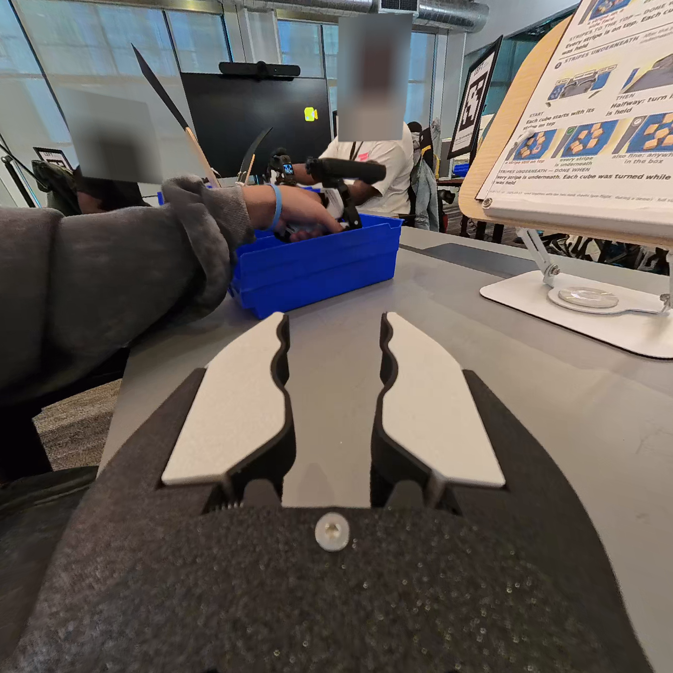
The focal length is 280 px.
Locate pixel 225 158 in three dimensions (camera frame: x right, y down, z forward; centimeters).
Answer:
(-135.9, -216.8, 344.8)

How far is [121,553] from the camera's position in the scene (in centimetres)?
5.0

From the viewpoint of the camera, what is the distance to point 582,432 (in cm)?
21.5

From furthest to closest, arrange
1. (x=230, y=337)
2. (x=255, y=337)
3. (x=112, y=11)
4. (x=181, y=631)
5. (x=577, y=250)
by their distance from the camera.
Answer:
(x=112, y=11) > (x=577, y=250) > (x=230, y=337) > (x=255, y=337) > (x=181, y=631)

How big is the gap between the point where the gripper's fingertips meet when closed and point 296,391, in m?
0.16

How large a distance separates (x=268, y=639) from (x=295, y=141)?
14.590ft

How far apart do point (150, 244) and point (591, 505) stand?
456mm

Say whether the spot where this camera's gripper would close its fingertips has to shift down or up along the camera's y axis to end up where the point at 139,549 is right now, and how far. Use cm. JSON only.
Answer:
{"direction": "down", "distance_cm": 4.7}

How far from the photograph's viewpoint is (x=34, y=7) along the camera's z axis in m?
3.18

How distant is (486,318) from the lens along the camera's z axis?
37.3 centimetres

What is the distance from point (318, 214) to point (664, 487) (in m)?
0.43

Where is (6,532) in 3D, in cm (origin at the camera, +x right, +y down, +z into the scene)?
(-28.4, 16.9, 24.3)

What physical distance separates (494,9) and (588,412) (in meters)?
6.97

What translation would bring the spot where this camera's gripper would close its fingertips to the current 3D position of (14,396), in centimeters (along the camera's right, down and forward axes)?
(-35.6, 7.6, 17.0)

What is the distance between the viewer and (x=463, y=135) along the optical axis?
3.619 feet

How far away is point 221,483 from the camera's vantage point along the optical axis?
0.06 metres

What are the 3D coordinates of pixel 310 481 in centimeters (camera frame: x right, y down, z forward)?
(-1.8, 10.2, 20.0)

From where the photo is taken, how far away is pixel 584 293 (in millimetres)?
386

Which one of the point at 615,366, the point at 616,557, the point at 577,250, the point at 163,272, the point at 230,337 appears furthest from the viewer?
the point at 577,250

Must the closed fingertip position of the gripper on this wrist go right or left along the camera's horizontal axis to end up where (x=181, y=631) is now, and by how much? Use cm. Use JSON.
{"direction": "left", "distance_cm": 2.1}

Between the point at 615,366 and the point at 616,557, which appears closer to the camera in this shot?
the point at 616,557

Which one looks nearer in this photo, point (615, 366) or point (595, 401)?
point (595, 401)

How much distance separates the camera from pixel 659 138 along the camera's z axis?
0.24 meters

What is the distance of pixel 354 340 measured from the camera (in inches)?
13.96

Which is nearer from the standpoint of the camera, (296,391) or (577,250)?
(296,391)

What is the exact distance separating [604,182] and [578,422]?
0.751ft

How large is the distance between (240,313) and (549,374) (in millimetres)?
408
